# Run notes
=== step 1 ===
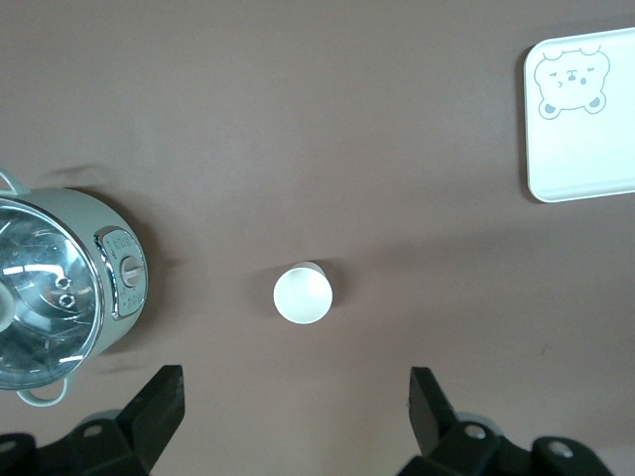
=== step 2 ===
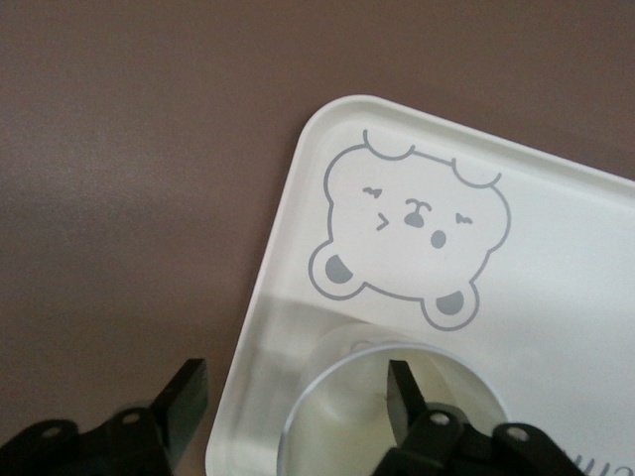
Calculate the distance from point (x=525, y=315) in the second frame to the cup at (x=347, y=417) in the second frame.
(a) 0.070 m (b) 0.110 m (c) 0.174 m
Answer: (b) 0.110 m
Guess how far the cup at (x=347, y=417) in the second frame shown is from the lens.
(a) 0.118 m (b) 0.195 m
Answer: (b) 0.195 m
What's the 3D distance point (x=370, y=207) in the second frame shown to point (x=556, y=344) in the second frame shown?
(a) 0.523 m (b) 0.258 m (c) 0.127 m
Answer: (c) 0.127 m
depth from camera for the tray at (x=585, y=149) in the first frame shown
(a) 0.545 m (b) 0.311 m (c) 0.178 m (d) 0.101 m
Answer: (a) 0.545 m
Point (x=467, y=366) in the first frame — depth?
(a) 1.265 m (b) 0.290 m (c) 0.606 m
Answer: (c) 0.606 m
